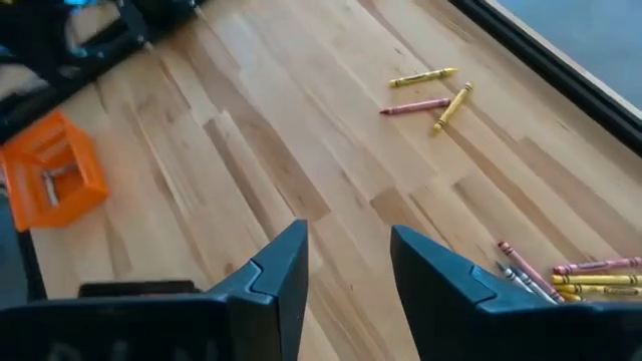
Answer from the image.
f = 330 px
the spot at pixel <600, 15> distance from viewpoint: 132.0 cm
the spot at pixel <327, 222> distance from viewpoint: 41.5 cm
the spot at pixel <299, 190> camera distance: 43.6 cm
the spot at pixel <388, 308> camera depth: 37.1 cm
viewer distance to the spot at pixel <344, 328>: 37.4 cm
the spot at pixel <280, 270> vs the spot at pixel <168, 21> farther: the spot at pixel <168, 21>
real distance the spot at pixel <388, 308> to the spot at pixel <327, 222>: 12.4 cm
